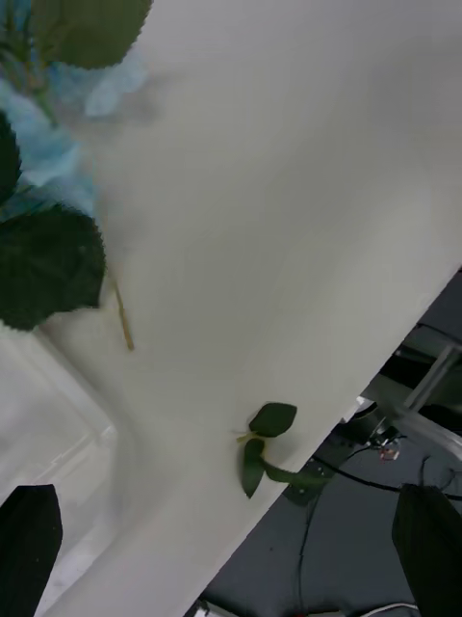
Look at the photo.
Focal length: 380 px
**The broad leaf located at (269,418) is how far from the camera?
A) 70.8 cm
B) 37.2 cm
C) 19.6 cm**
B) 37.2 cm

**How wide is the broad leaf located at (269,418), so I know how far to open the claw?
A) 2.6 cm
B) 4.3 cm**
B) 4.3 cm

